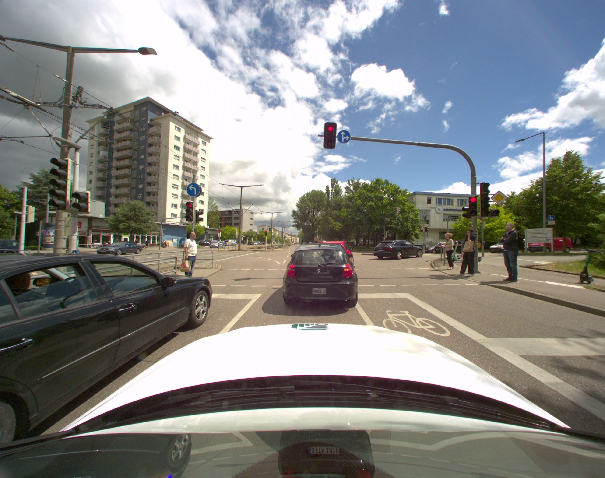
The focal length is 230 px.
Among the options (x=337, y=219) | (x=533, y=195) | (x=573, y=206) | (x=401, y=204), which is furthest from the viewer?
(x=337, y=219)

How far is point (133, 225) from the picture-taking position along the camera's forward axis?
136 feet

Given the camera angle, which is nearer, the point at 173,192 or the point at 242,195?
the point at 242,195

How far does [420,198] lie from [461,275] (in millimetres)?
37584

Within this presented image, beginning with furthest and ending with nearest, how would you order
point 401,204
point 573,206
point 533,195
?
1. point 401,204
2. point 533,195
3. point 573,206

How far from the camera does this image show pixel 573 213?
18420 millimetres

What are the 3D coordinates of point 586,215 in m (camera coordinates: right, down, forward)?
(22.28, -1.78, 18.02)

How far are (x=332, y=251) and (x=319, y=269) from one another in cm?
64

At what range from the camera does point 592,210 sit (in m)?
19.1

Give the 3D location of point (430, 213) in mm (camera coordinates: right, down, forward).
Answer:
(22409, -4342, 41154)

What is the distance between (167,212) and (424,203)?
2493 inches

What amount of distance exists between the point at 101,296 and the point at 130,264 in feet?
2.07

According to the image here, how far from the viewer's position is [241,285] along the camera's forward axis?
7.56 metres

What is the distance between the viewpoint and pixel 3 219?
36052 millimetres

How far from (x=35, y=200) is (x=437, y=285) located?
84.7 metres

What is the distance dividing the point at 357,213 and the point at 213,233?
51.0m

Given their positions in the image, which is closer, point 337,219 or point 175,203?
point 337,219

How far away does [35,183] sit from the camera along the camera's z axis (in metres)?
53.7

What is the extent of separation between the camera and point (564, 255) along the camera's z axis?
16.2 m

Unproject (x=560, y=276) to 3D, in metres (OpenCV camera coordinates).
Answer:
(11.47, 1.74, 10.23)

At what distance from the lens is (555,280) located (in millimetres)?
8254

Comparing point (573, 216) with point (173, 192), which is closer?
point (573, 216)

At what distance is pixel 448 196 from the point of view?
140ft
